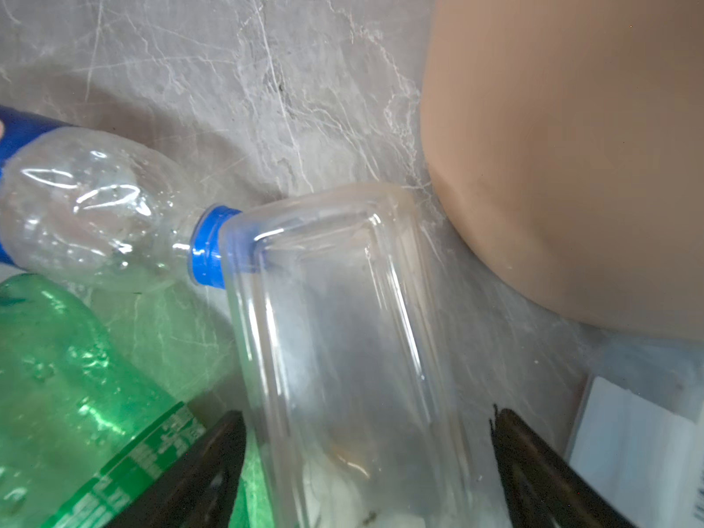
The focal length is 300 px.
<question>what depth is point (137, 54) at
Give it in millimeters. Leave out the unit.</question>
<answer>168</answer>
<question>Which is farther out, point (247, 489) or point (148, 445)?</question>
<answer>point (247, 489)</answer>
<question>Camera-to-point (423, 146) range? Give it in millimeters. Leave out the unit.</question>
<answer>143</answer>
